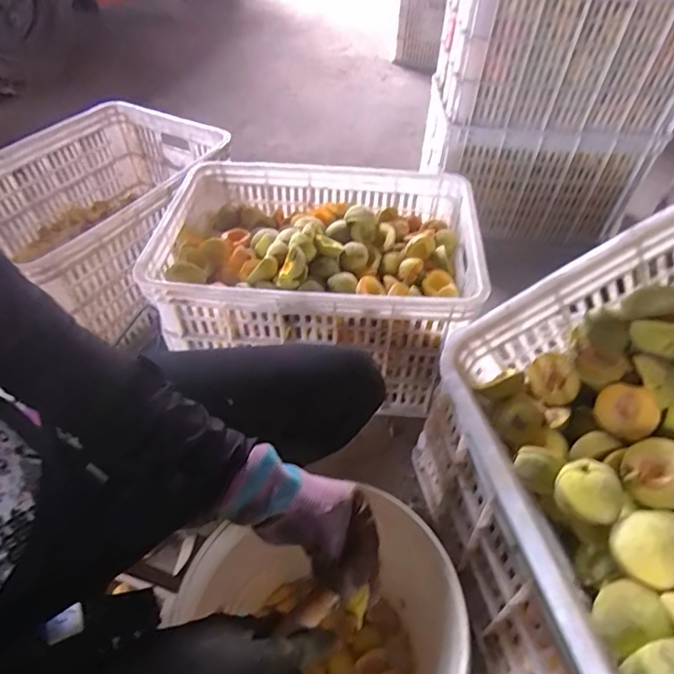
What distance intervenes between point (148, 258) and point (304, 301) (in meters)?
0.258

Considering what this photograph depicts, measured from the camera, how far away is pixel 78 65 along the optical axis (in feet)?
6.808

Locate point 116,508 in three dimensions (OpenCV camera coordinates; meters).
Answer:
(-0.175, 0.136, 0.375)

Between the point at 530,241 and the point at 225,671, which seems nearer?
the point at 225,671

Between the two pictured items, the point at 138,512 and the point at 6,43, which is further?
the point at 6,43

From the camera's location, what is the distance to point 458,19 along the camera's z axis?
1.048 metres

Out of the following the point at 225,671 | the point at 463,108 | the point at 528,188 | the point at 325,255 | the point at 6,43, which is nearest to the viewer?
the point at 225,671

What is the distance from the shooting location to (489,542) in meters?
0.554

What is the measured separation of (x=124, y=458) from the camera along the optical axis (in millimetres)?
363

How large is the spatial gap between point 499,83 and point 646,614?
3.416 feet

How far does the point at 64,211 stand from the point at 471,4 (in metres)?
0.982

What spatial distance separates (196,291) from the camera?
68.2 cm

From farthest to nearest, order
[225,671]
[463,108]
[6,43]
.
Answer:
[6,43], [463,108], [225,671]

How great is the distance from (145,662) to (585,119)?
129.7 cm

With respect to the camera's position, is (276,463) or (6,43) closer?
(276,463)

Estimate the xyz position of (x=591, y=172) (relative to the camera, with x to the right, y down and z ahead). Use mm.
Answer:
(646, -417, 1201)

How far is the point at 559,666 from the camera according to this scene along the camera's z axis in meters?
0.454

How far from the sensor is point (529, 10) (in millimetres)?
941

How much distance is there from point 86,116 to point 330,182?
0.630 meters

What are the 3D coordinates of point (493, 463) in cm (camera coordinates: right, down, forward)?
(13.7, 11.1, 41.6)

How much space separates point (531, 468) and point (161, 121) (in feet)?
3.518

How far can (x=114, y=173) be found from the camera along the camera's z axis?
3.953 ft

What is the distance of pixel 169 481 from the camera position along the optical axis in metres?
0.361
